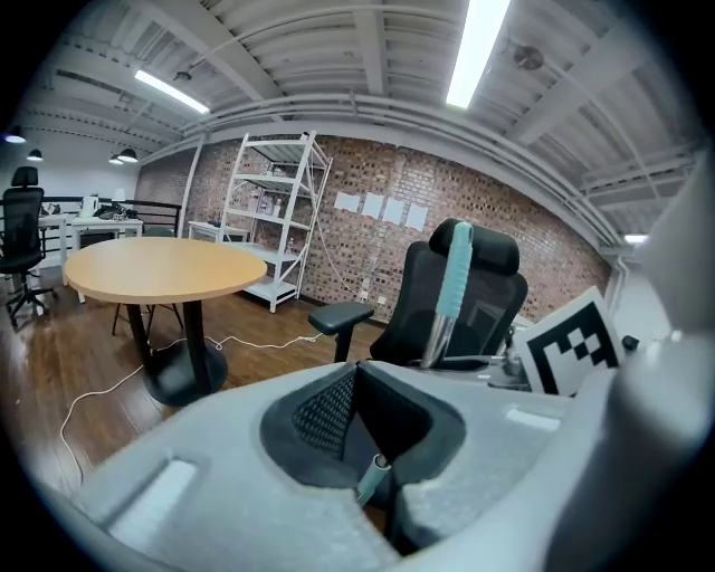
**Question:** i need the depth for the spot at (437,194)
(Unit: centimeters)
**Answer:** 190.4 centimeters

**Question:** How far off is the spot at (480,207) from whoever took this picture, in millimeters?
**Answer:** 1839 millimeters

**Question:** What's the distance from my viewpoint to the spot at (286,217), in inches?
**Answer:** 62.4 inches

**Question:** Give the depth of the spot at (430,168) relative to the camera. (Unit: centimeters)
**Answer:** 185.1 centimeters

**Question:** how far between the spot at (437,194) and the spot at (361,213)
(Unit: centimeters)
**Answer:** 101.7 centimeters

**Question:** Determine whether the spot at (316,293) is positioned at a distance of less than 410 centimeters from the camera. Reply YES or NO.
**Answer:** YES

